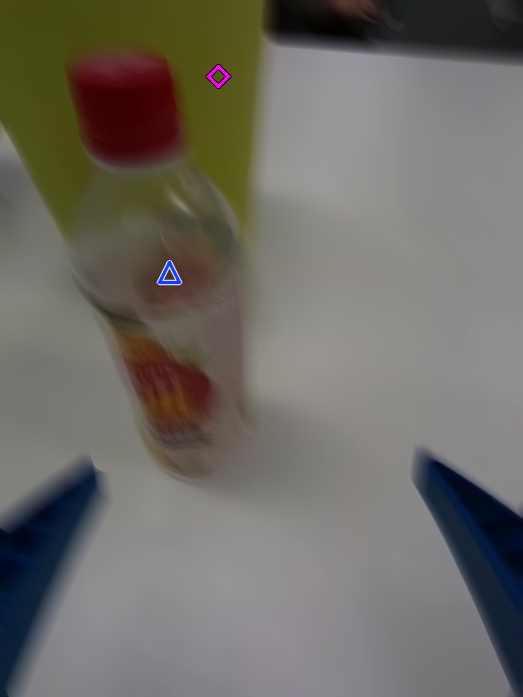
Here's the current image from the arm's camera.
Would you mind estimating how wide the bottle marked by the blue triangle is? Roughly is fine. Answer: ~6 centimetres
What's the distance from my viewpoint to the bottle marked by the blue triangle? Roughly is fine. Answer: ~15 centimetres
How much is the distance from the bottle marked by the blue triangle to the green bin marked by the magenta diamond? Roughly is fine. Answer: ~17 centimetres
